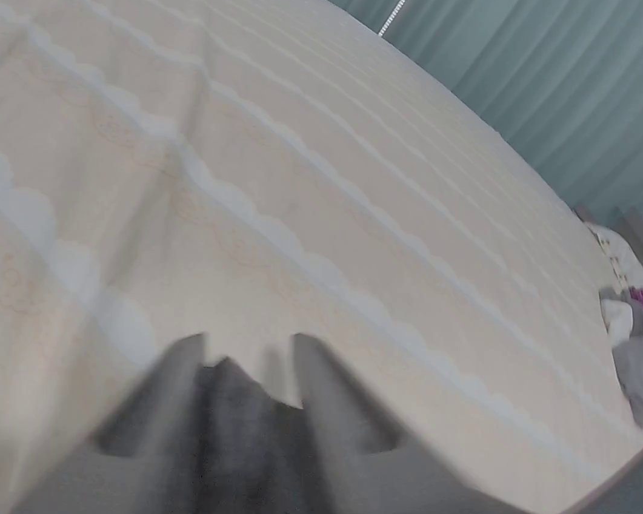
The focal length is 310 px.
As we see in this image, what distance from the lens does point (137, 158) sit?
0.386ft

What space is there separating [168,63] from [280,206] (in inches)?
5.04

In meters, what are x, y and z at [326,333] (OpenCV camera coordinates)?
(0.003, 0.033, 0.138)

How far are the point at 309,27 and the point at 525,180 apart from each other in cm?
62.0

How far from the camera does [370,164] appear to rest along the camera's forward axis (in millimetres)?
249

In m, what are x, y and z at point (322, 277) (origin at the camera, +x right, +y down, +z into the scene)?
(0.000, 0.010, 0.153)

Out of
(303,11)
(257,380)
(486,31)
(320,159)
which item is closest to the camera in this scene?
(257,380)

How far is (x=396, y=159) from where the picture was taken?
28.6 cm

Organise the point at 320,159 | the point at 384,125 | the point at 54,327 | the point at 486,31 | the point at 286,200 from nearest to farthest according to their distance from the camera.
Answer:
the point at 54,327 → the point at 286,200 → the point at 320,159 → the point at 384,125 → the point at 486,31

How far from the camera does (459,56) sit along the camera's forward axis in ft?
3.86

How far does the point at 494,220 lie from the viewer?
365mm

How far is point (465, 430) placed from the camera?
0.16m

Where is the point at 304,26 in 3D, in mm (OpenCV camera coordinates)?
(-13, -371, 426)

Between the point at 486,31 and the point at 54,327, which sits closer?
the point at 54,327

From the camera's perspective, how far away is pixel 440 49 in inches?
46.58

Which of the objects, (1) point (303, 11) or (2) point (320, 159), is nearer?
(2) point (320, 159)

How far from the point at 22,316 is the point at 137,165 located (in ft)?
0.26

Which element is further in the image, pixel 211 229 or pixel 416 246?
pixel 416 246

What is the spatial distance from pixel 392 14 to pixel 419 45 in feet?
0.61

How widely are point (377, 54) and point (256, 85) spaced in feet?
1.73

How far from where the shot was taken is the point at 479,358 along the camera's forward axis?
199mm

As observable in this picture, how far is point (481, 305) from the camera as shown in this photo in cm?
23.6

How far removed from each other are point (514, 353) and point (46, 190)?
0.30 m
